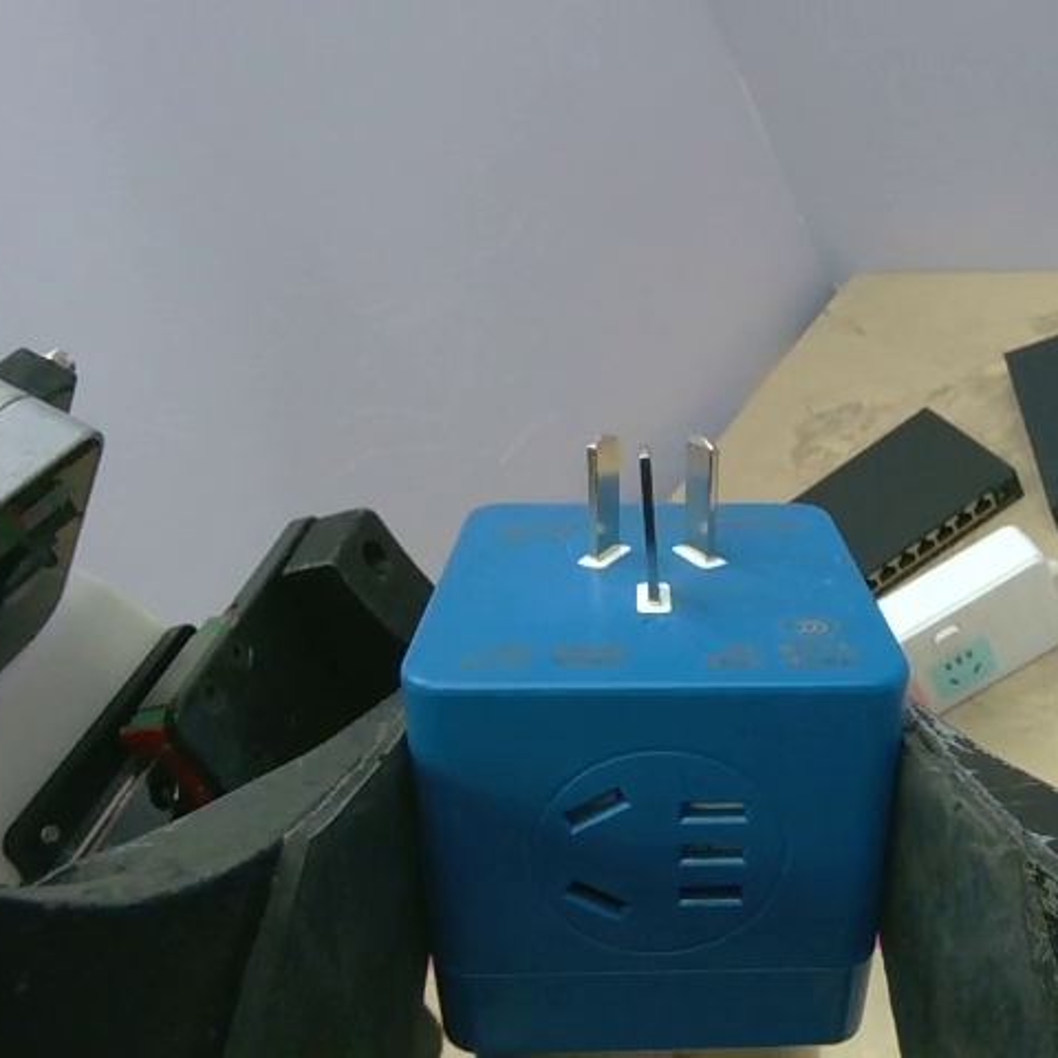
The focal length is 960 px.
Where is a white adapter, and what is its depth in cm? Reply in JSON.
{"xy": [975, 616], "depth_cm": 48.0}
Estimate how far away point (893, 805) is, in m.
0.122
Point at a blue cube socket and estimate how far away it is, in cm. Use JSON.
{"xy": [657, 750], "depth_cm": 11.0}
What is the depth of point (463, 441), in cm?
68.0
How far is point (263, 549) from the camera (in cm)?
60.2
